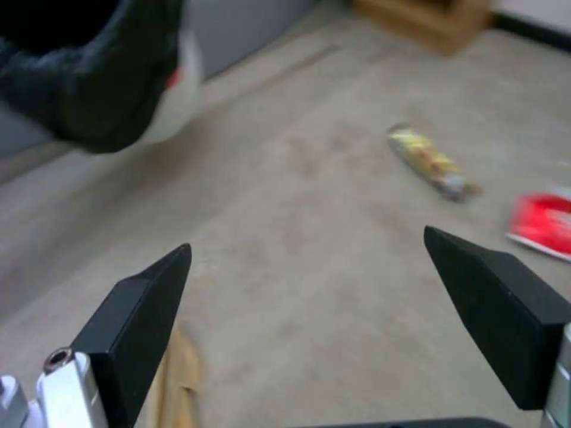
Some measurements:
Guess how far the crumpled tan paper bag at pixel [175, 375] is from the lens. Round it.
It's 42 centimeters away.
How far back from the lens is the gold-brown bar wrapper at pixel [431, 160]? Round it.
Roughly 65 centimeters from the viewpoint.
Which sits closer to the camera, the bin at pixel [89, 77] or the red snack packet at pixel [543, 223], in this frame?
The bin, I think.
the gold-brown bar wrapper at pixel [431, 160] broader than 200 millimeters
no
